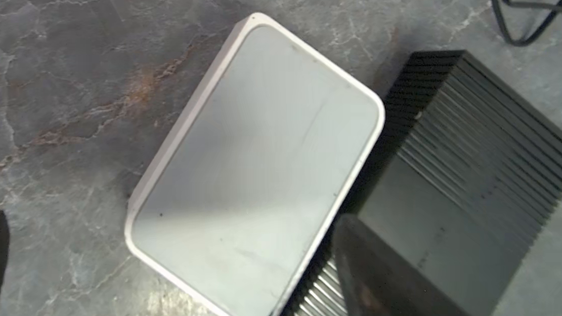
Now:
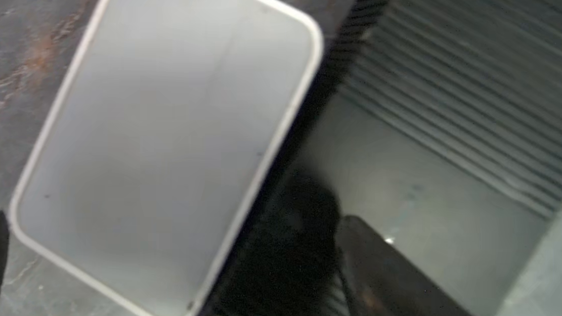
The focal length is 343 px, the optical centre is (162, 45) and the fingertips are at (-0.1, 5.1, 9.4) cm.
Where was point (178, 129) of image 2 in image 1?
[276, 169]
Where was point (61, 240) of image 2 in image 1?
[168, 254]
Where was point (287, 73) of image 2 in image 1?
[359, 135]
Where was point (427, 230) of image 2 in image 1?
[448, 261]
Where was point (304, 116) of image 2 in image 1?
[365, 169]
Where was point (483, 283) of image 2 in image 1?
[480, 301]
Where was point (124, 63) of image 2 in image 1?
[238, 112]
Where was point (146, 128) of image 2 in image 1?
[251, 165]
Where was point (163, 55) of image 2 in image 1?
[269, 109]
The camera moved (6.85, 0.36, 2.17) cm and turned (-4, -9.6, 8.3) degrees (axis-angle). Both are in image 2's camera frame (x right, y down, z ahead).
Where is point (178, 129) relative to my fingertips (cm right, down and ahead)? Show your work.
Same point in image 1: (276, 169)
Lens distortion: small
With the camera's turn undone = (276, 169) rotated by (4, 9.6, -8.3) degrees = (357, 128)
Disparity in x = 357 - 178 = 179 px
Pixels from centre = 357 - 162 = 195 px
Depth = (focal length * move right - pixels from centre * move ahead) / disparity = (343 * 6.85 - 195 * 2.17) / 179 = (2349.55 - 423.15) / 179 = 1926.4 / 179 = 10.8 cm
Right of the camera = (x - centre x) * depth / focal length = (178 - 162) * 10.8 / 343 = 0.5 cm
Down from the camera = (y - centre y) * depth / focal length = (129 - 45) * 10.8 / 343 = 2.6 cm
Offset = (right, down, depth) - fingertips = (0.5, 2.6, 10.8) - (-0.1, 5.1, 9.4) = (0.6, -2.5, 1.4) cm
Is that point where the fingertips would close? no
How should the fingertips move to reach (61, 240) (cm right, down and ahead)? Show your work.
Same point in image 1: (168, 254)
Lens distortion: small
With the camera's turn undone = (168, 254) rotated by (4, 9.6, -8.3) degrees = (253, 220)
Disparity in x = 253 - 61 = 192 px
Pixels from centre = 253 - 162 = 91 px
Depth = (focal length * move right - pixels from centre * move ahead) / disparity = (343 * 6.85 - 91 * 2.17) / 192 = (2349.55 - 197.47) / 192 = 2152.08 / 192 = 11.2 cm
Right of the camera: about -3.3 cm
Down from the camera: about 6.0 cm
Offset = (right, down, depth) - fingertips = (-3.3, 6.0, 11.2) - (-0.1, 5.1, 9.4) = (-3.2, 0.9, 1.8) cm
Is that point where the fingertips would close? maybe
